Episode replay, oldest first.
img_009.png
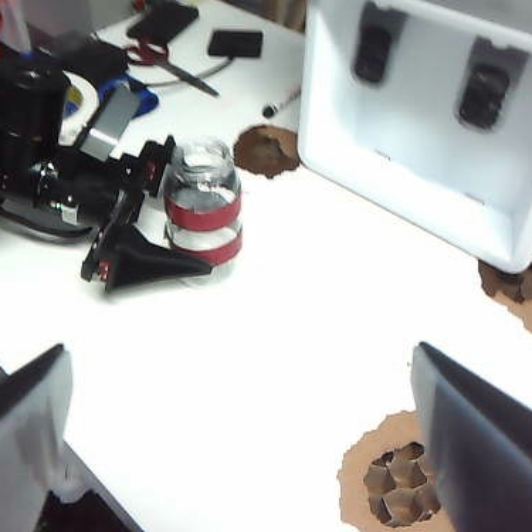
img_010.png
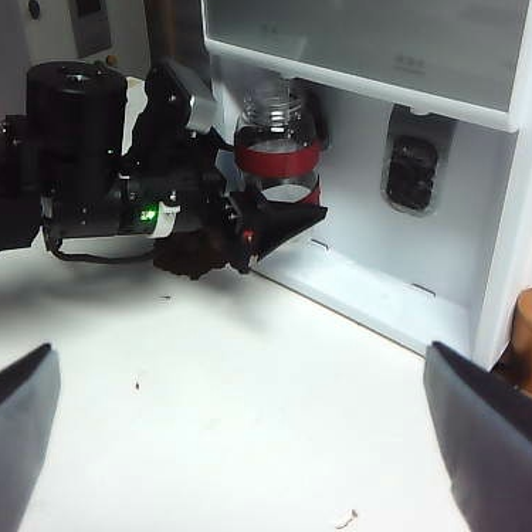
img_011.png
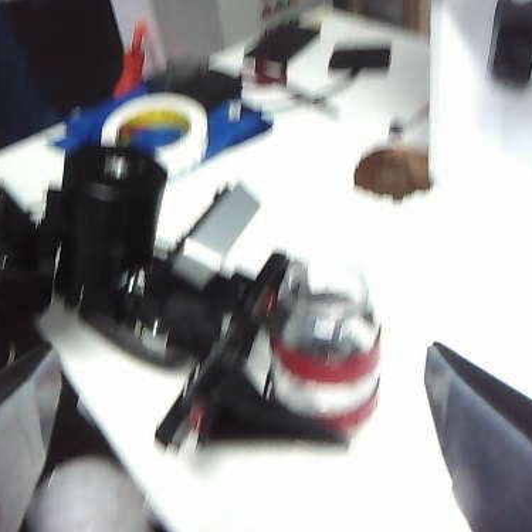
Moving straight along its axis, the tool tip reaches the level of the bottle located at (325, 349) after 7.6 in.
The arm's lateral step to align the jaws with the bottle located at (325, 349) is 2.3 in to the right.
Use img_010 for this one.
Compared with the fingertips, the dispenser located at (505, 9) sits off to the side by 5.7 in to the right.
